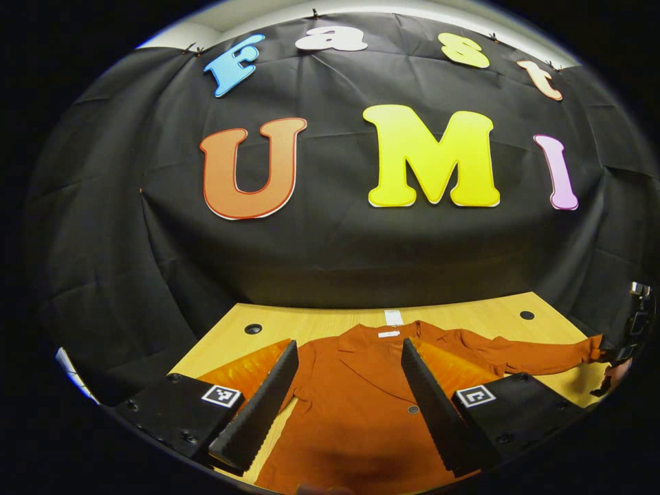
> Where along the depth axis is pixel (338,412), counting from the camera? Answer in a sentence.
Along the camera's viewing axis, pixel (338,412) is 271 millimeters out.
> Depth to pixel (201,283), please. Answer in a sentence.
Pixel (201,283) lies at roughly 658 millimeters from the camera.
> Can you tell me which is farther away, pixel (396,306) or pixel (441,344)? Answer in a sentence.
Measured from the camera, the farther of pixel (396,306) and pixel (441,344) is pixel (396,306).
> Pixel (197,339) is how far from the camera? Answer in a sentence.
The z-distance from the camera to pixel (197,339) is 664 millimeters.
> Kindly provide the distance between pixel (201,283) and pixel (498,118). Answer in a sentence.
Pixel (498,118) lies at a distance from pixel (201,283) of about 1085 millimeters.
> Pixel (383,341) — depth? Answer in a sentence.
Looking through the camera, pixel (383,341) is about 486 millimeters away.
